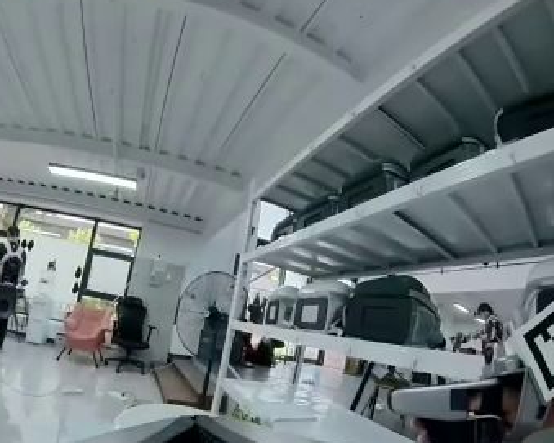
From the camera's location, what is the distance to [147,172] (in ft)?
10.517

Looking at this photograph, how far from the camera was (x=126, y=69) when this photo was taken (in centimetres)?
176.8

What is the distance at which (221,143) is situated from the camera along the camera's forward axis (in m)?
2.761

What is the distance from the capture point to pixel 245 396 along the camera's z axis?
1.035 metres

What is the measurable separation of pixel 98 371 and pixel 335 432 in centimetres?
302.3

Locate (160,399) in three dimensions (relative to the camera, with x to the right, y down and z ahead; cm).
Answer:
(-114.8, 189.8, 196.8)

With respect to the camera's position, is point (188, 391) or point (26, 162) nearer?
point (188, 391)

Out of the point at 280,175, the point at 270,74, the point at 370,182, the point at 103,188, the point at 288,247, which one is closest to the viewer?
the point at 370,182

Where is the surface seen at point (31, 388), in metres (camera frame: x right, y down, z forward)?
(-2.170, 1.446, 1.142)

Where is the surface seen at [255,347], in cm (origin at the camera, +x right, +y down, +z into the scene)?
(-31.2, 245.6, 449.5)

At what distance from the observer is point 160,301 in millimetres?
3579

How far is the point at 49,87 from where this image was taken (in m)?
1.689

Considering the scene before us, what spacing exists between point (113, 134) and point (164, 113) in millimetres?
644

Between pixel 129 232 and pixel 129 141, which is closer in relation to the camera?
pixel 129 141

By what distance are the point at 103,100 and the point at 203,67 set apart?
3.472 ft

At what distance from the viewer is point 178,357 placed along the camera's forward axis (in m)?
3.539

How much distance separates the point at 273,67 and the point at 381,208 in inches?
64.29

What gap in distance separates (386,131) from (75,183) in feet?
14.249

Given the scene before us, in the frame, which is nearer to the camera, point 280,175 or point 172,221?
point 280,175

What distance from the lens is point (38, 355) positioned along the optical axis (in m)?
1.883

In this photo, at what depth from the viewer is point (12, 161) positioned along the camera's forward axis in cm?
244.6

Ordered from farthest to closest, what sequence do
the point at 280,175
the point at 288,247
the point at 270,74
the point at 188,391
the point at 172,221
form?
the point at 172,221
the point at 188,391
the point at 270,74
the point at 280,175
the point at 288,247

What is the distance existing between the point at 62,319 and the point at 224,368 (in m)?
3.532
